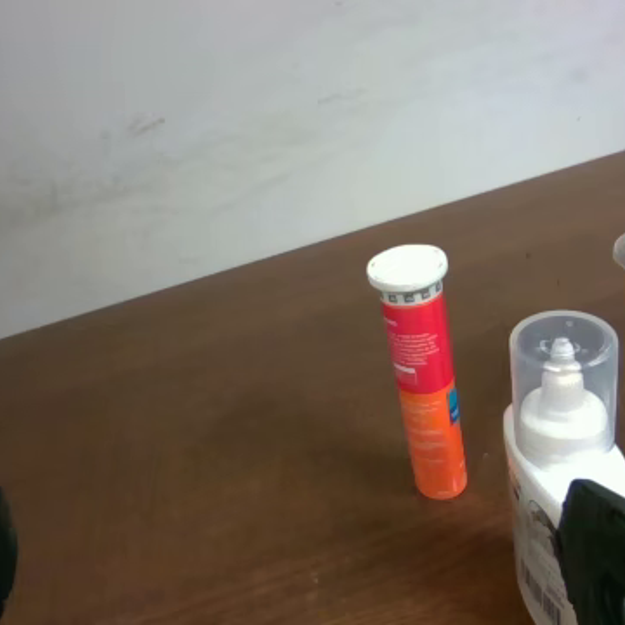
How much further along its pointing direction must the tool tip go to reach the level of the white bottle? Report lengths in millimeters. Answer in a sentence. Along where the gripper points, the separation between its tips and the white bottle is 72mm.
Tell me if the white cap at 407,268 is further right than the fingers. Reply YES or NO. YES.
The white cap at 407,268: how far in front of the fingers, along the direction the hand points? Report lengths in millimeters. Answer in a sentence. Ignoring sideways offset, the white cap at 407,268 is ahead of the fingertips along the gripper's axis by 154mm.
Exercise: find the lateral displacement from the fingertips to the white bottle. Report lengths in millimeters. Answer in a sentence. To line the gripper up with the white bottle, it needs to move 87mm to the right.
